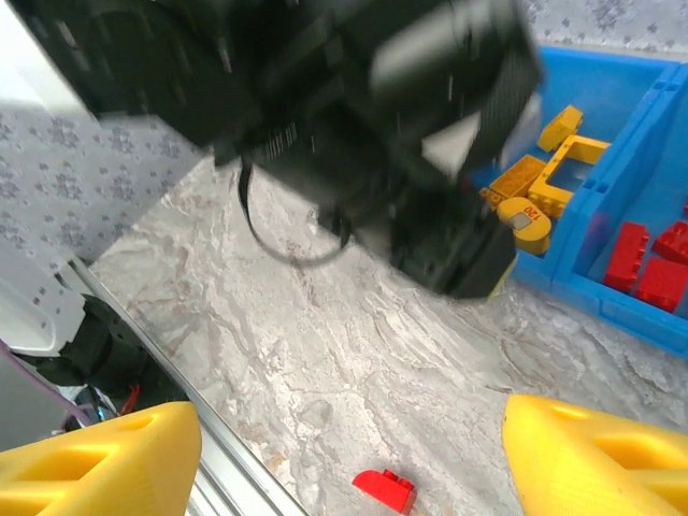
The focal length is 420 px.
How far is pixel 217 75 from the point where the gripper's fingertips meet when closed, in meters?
0.110

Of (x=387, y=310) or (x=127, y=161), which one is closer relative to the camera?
(x=387, y=310)

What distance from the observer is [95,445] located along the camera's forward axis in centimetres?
7.1

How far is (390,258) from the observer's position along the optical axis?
9.65 inches

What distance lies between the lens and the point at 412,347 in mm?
441

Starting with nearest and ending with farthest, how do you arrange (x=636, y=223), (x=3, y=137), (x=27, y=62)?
(x=27, y=62), (x=636, y=223), (x=3, y=137)

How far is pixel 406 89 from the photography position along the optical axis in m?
0.145

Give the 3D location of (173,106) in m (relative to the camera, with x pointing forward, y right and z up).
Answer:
(0.142, -0.059, 0.052)

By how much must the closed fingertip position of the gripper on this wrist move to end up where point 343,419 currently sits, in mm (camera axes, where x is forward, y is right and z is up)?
(329, -3, -127)

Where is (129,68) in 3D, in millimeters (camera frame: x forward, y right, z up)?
(132, -69, 60)

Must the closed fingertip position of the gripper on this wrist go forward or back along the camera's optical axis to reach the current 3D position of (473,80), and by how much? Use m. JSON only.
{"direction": "forward", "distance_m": 0.045}

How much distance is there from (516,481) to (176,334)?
539mm

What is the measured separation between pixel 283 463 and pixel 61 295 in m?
0.273

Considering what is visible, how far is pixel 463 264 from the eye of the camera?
238 mm

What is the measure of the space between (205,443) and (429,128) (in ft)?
1.419

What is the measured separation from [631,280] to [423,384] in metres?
0.214

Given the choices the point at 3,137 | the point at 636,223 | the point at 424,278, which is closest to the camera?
the point at 424,278

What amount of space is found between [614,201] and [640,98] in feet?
0.467

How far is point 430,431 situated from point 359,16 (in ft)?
1.174

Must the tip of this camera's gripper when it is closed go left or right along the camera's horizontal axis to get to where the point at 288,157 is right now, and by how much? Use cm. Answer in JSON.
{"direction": "left", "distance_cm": 2.4}

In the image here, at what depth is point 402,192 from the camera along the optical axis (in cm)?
20.5

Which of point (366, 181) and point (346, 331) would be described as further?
point (346, 331)

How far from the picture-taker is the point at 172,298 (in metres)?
0.597

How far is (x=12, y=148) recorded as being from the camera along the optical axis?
60.9cm

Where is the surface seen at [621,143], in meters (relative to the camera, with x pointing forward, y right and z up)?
(0.363, 0.241, 0.101)

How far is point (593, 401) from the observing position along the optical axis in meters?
0.360
